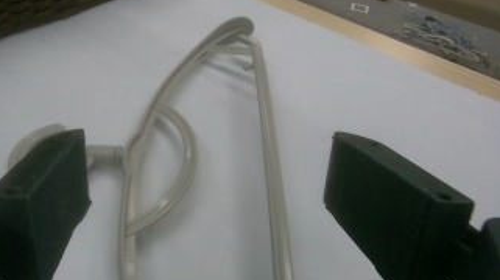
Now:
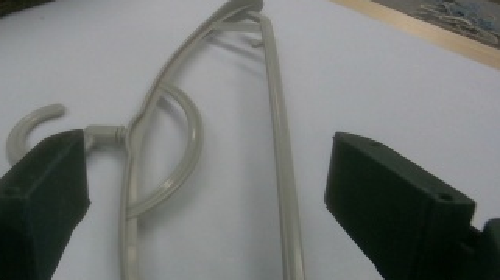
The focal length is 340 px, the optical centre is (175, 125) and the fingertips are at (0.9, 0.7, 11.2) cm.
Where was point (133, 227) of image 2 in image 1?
[131, 243]
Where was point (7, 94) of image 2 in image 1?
[7, 113]
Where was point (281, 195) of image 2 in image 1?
[271, 211]
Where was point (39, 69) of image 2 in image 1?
[39, 89]
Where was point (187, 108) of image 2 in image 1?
[182, 128]
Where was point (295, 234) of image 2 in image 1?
[285, 248]
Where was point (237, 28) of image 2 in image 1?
[229, 51]
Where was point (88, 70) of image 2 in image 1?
[86, 91]
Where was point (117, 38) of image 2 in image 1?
[114, 59]
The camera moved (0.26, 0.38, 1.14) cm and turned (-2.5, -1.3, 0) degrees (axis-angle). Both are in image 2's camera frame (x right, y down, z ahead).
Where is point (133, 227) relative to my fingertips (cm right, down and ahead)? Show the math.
Match in image 1: (131, 243)
Lens distortion: small
Corrected for the turn = (131, 243) rotated by (2.5, 1.3, 0) degrees = (139, 226)
Shift in x = 139 - 133 = 6 px, too small to triangulate
Estimated depth: about 19.2 cm
Right of the camera = (x - centre x) * depth / focal length = (133 - 175) * 19.2 / 340 = -2.4 cm
Down from the camera = (y - centre y) * depth / focal length = (227 - 125) * 19.2 / 340 = 5.8 cm
From the fingertips = (right, down, depth) - fingertips = (-2.4, 5.8, 19.2) - (0.9, 0.7, 11.2) = (-3.3, 5.1, 8.0) cm
Is that point where the fingertips would close? no
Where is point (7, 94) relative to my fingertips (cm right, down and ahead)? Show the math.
Match in image 1: (7, 113)
Lens distortion: small
Corrected for the turn = (7, 113) rotated by (2.5, 1.3, 0) degrees = (16, 98)
Shift in x = 16 - 7 = 9 px, too small to triangulate
Estimated depth: about 27.0 cm
Right of the camera: about -13.5 cm
Down from the camera: about -2.6 cm
From the fingertips = (right, down, depth) - fingertips = (-13.5, -2.6, 27.0) - (0.9, 0.7, 11.2) = (-14.4, -3.3, 15.8) cm
Is that point where the fingertips would close? no
